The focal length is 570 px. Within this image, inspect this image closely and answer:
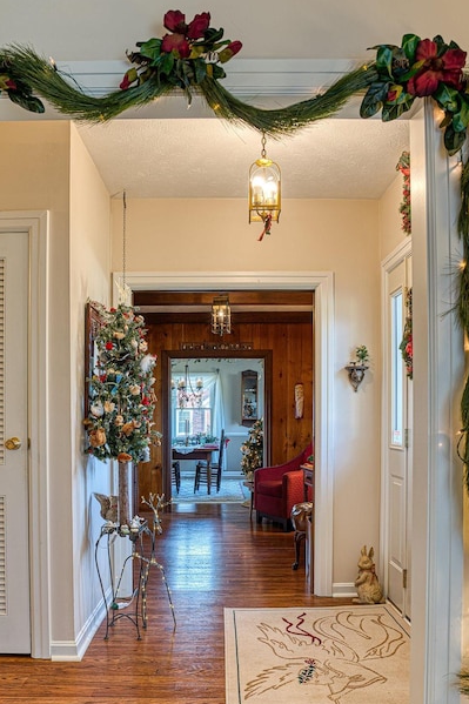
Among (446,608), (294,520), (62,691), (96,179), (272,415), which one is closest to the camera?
(446,608)

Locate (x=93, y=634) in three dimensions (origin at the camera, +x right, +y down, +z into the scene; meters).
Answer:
(-0.84, 1.69, 3.16)

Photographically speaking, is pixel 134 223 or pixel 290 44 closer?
pixel 290 44

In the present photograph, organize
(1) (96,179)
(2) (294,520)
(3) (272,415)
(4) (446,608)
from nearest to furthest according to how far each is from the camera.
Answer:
(4) (446,608), (1) (96,179), (2) (294,520), (3) (272,415)

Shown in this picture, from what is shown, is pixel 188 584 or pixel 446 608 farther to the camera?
pixel 188 584

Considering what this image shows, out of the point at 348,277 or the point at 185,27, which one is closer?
the point at 185,27

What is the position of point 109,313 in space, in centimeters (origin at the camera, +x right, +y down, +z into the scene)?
(-78, -22, 355)

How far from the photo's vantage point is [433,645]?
1711 mm

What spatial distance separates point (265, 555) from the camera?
5.23 meters

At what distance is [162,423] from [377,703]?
19.3 feet

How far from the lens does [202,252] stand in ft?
13.8

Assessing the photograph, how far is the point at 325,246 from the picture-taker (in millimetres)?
4255

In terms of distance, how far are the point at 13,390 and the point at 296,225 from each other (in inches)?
92.0

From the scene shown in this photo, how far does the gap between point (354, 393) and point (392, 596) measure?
145 cm

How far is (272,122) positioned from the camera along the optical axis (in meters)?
1.90

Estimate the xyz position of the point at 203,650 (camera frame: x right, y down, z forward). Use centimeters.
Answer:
(-17, 168, 297)

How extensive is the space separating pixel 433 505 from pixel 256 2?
1717 mm

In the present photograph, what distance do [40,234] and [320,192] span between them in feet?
6.63

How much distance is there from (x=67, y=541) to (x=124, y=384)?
94cm

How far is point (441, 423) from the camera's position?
180 cm

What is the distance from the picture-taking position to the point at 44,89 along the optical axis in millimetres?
1850

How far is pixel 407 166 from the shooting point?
3.09 m

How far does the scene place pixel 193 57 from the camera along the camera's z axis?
1833 millimetres
